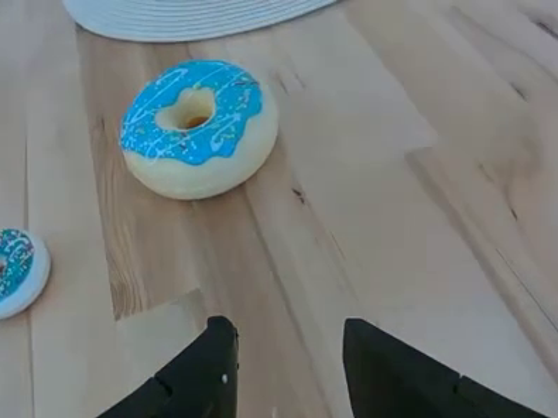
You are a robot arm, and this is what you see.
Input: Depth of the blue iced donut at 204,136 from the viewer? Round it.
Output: Approx. 0.22 m.
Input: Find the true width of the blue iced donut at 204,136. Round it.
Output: Approx. 0.07 m.
